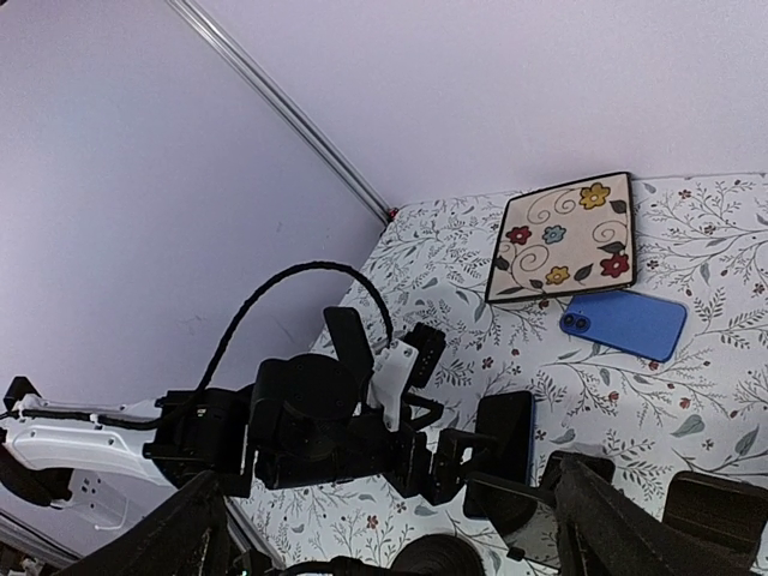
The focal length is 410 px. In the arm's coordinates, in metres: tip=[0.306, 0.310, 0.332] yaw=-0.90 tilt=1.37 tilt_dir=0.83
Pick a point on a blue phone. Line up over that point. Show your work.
Blue phone: pixel (633, 323)
Spot straight below the gripper: (614, 569)
Error right in the picture ≈ 0.102 m
Error up in the picture ≈ 0.235 m
Picture right, in the arm's axes = (cos(yaw), sin(yaw)) = (cos(-0.90), sin(-0.90)) = (0.622, -0.783)
Picture up, in the arm's axes = (-sin(yaw), cos(yaw)) = (0.783, 0.622)
Move = error right · picture right + error up · picture up = 0.102 · (0.622, -0.783) + 0.235 · (0.783, 0.622) = (0.247, 0.066) m
New position = tip + move = (0.306, 0.310) + (0.247, 0.066) = (0.553, 0.376) m
Length of the move = √(0.247² + 0.066²) = 0.256 m
Lined up to begin with (within 0.02 m)? 0.256 ≥ 0.02, so no
